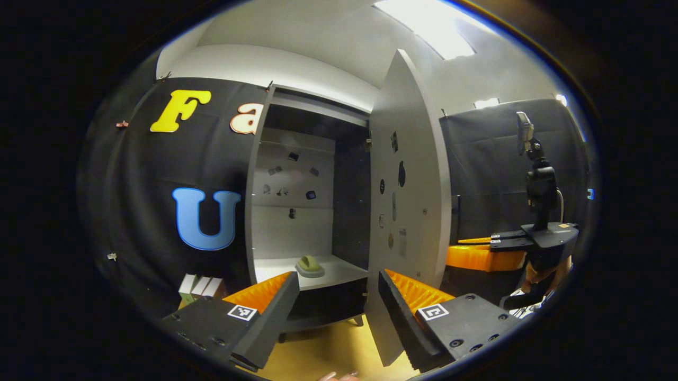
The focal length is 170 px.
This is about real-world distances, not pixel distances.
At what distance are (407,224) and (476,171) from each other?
93.7 centimetres

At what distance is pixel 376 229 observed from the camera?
1.524 feet

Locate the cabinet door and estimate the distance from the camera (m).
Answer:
[408,201], 0.303 m

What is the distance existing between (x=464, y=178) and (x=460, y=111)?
2.042 feet

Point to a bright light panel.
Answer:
(424,26)

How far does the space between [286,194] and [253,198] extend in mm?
137

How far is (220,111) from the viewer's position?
620mm

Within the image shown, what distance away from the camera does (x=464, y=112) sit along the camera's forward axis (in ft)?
2.80

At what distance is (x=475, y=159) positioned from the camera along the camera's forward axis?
81.2 cm

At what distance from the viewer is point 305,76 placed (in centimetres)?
107.9

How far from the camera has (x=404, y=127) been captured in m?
0.32

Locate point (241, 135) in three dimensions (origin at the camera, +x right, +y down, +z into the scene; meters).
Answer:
(-0.485, -0.332, 0.712)

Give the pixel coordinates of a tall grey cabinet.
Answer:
[254, 185]

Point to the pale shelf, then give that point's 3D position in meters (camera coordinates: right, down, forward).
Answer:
(339,272), at (0.005, 0.299, 0.504)

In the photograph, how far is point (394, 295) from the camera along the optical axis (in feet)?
0.32

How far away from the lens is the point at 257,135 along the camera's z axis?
1.166 ft

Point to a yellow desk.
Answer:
(328,352)

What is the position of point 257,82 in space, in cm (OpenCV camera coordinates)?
(-52.6, -82.6, 79.0)

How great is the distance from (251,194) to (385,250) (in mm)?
349

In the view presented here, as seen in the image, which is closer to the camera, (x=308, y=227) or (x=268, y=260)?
(x=268, y=260)

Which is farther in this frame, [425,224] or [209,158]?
[209,158]

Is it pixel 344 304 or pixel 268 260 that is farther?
pixel 268 260
